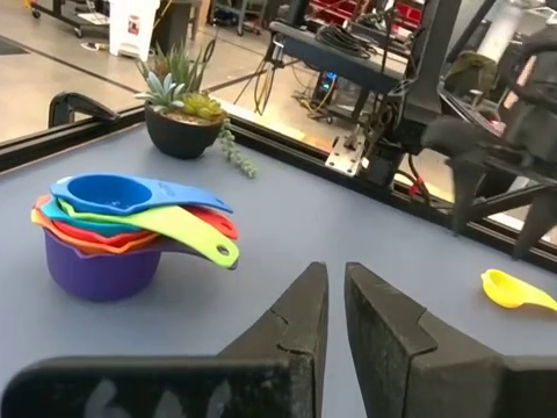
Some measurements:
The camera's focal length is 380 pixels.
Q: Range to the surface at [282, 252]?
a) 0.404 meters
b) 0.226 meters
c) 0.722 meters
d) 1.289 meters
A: a) 0.404 meters
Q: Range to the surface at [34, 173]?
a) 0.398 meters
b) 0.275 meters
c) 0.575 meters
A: a) 0.398 meters
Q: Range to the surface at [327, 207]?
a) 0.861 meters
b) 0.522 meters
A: b) 0.522 meters
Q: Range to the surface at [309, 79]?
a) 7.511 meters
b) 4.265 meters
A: b) 4.265 meters
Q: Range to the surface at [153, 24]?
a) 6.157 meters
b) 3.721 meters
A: b) 3.721 meters
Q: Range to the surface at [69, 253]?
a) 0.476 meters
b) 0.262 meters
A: b) 0.262 meters
